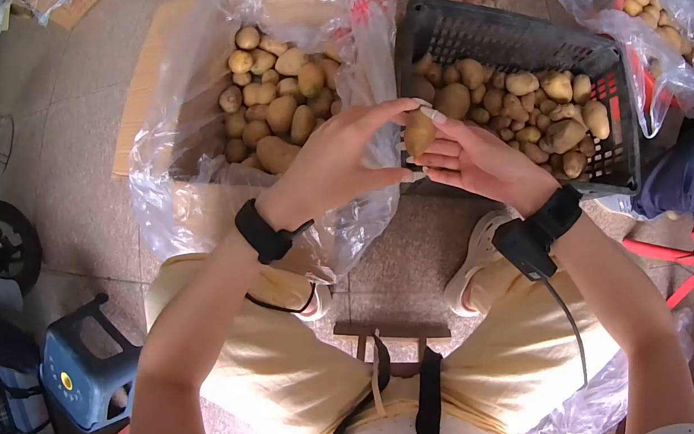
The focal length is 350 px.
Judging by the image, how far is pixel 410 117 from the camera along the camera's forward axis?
1.070 feet

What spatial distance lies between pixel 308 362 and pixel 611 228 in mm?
873

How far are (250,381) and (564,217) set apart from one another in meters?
0.374

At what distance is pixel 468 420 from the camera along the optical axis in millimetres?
400

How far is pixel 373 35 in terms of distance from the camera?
482 millimetres

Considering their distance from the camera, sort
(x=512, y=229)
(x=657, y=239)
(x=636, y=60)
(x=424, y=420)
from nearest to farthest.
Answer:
(x=512, y=229)
(x=424, y=420)
(x=636, y=60)
(x=657, y=239)

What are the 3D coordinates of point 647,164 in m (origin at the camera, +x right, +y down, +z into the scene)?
(0.957, -0.170, 0.796)

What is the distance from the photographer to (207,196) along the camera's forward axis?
494 mm

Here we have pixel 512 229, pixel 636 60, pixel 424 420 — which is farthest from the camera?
pixel 636 60

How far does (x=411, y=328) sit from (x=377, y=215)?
0.419 metres

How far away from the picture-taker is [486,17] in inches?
21.24

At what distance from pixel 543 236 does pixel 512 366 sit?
198 millimetres

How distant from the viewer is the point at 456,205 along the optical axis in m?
0.814

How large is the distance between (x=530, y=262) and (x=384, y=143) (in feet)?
0.894

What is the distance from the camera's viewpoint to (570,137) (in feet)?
1.992

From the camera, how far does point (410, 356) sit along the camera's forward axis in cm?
78.1

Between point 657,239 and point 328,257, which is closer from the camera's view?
point 328,257

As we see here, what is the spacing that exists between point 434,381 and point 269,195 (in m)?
0.365

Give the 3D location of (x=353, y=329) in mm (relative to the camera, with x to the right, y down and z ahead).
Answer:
(9, 264, 789)

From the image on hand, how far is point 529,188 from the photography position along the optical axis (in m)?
0.299

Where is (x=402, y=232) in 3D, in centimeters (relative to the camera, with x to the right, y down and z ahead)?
(12.8, 3.6, 79.9)

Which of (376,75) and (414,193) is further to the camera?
(414,193)
